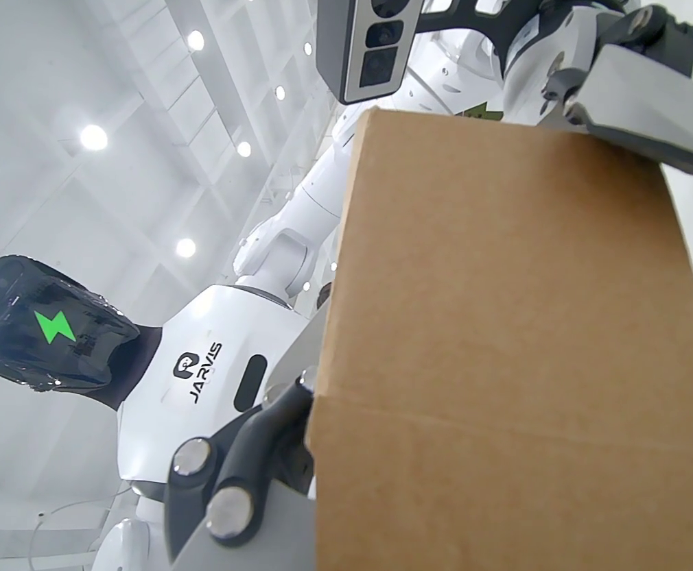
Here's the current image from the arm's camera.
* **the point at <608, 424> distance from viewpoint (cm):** 5
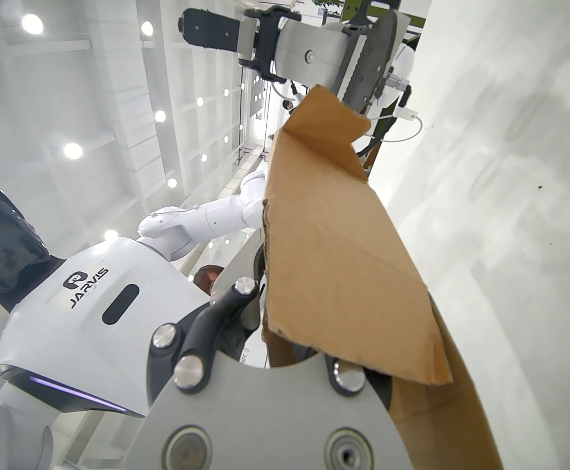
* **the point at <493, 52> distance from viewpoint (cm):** 22
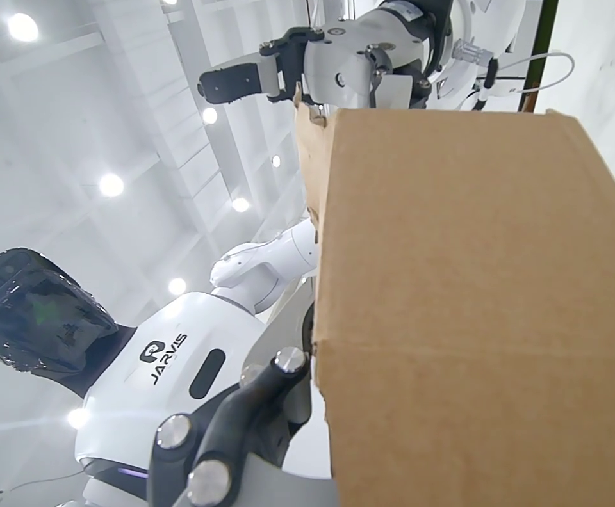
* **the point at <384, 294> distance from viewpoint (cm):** 6
